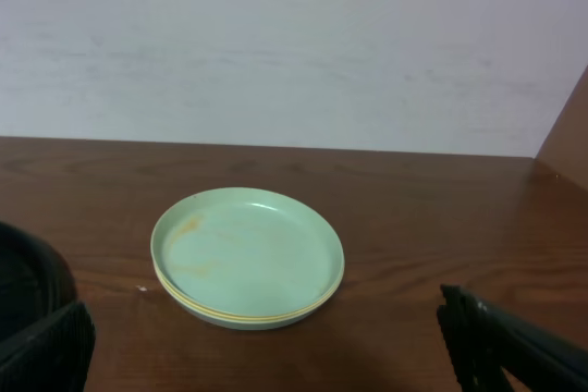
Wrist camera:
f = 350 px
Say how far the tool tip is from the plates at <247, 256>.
25.7 cm, roughly.

